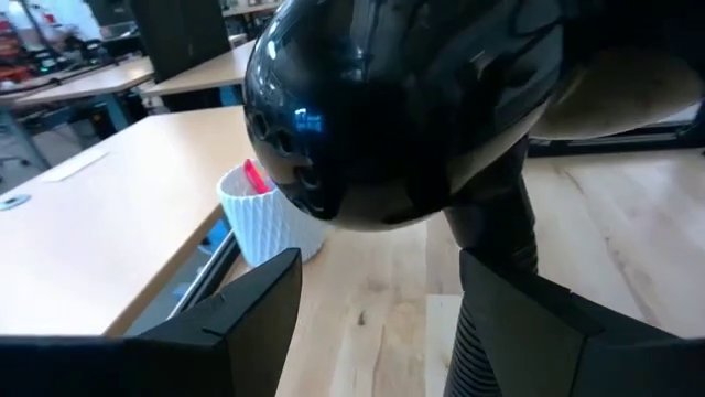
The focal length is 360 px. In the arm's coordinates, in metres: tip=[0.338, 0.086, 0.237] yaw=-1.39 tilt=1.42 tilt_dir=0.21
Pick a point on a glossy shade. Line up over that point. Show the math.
Glossy shade: pixel (400, 87)
Spot straight below the gripper: below the picture
Gap right in the picture ~ 0.008 m
Gap up in the picture ~ -0.015 m (measured in the arm's xy plane; from this camera angle, the point appears above the landing spot)
Picture right, in the arm's axes = (cos(yaw), sin(yaw)) = (cos(-1.39), sin(-1.39)) = (0.180, -0.984)
Picture up, in the arm's axes = (-sin(yaw), cos(yaw)) = (0.984, 0.180)
Move = gap right * picture right + gap up * picture up = 0.008 * (0.180, -0.984) + (-0.015) * (0.984, 0.180) = (-0.013, -0.011) m
Target = tip + move = (0.338, 0.086) + (-0.013, -0.011) = (0.325, 0.075) m
Length of the move = sqrt((-0.013)**2 + (-0.011)**2) = 0.017 m
Lined up already (within 0.02 m)? 0.017 < 0.02, so yes
